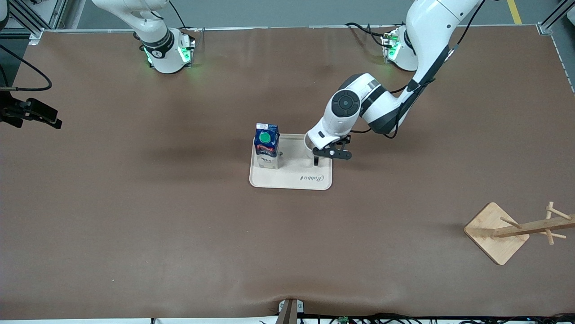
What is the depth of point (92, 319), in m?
0.96
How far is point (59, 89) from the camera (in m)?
1.27
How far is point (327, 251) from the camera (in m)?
1.01
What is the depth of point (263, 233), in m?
1.04
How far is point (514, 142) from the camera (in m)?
1.14
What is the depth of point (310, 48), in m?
1.31
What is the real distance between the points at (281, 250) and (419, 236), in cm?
48.2
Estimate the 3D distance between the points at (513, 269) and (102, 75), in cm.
174.3
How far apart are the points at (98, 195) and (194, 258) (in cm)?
44.4
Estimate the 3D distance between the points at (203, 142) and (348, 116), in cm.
66.1
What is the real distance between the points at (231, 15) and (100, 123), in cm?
163.7
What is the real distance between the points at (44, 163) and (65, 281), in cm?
47.0
